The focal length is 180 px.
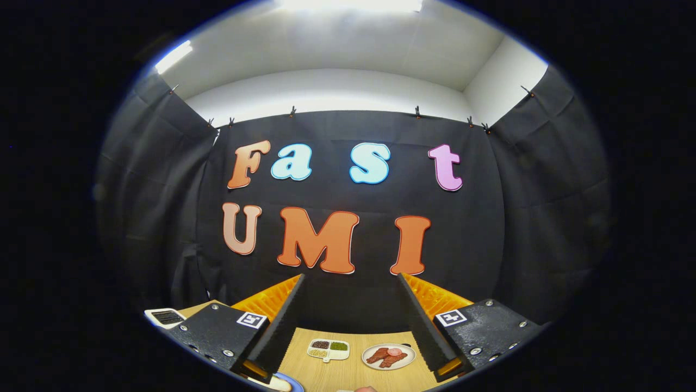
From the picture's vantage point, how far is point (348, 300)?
26.46 inches

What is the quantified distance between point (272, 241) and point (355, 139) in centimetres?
74.0

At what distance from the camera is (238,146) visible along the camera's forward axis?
3.468 feet

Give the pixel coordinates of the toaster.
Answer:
[165, 317]

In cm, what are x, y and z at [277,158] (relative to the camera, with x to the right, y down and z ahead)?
(-43.1, -29.2, 93.6)

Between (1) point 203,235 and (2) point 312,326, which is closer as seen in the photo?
(2) point 312,326

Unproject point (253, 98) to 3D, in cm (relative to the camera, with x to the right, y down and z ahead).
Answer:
(-109.8, -131.8, 141.2)

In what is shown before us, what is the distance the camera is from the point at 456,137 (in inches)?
33.32

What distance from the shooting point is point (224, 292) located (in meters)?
0.85

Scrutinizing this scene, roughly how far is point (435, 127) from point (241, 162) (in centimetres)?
124.2

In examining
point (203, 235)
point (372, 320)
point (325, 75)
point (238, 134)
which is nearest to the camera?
point (372, 320)

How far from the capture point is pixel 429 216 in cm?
73.4

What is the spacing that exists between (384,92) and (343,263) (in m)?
1.75

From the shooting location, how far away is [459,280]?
0.64 metres

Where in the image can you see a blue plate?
[295,384]

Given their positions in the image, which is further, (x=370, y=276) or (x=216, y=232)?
(x=216, y=232)

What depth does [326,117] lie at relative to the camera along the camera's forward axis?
3.267 ft

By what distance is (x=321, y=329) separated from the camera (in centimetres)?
64.5

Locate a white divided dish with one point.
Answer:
(328,349)

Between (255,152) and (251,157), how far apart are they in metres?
0.05

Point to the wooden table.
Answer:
(353, 340)
